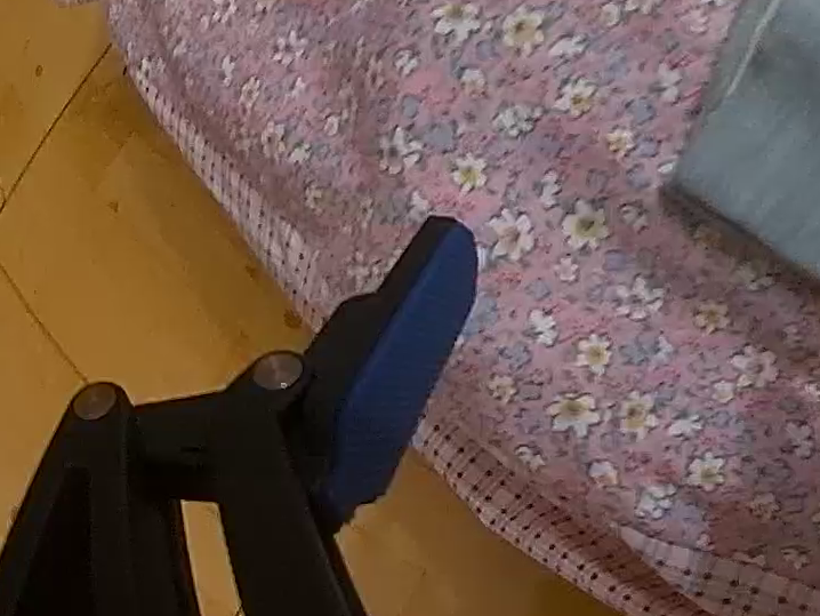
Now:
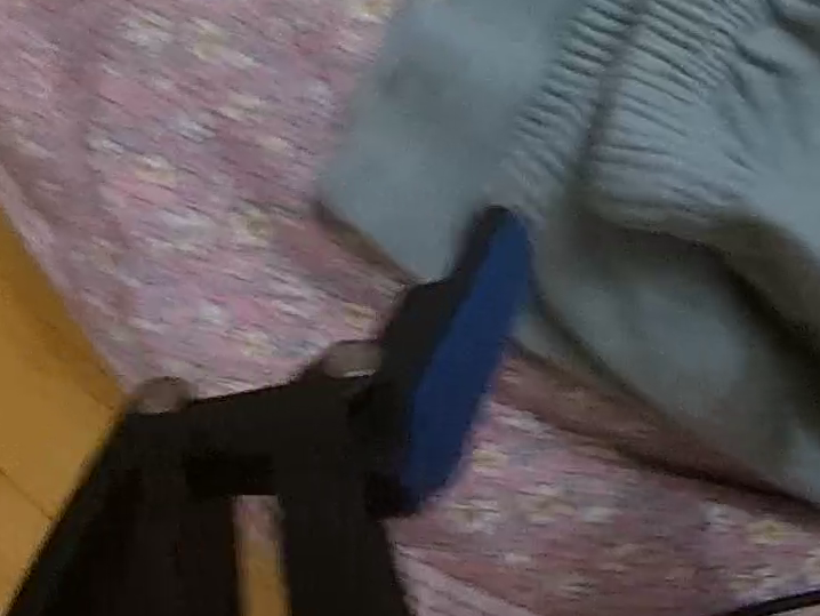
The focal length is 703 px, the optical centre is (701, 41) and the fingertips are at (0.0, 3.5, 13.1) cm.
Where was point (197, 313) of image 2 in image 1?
[520, 324]
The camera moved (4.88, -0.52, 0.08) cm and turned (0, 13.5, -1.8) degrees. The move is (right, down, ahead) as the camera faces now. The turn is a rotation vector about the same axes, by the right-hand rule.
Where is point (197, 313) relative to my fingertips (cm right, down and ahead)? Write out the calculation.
Match in image 1: (520, 324)
Lens distortion: too large to triangulate
Estimated depth ≈ 12.9 cm
Right of the camera ≈ -12.3 cm
Down from the camera ≈ 6.6 cm
Offset = (right, down, depth) − fingertips = (-12.3, 6.6, 12.9) − (0.0, 3.5, 13.1) = (-12.3, 3.1, -0.2) cm
Between the fingers? no
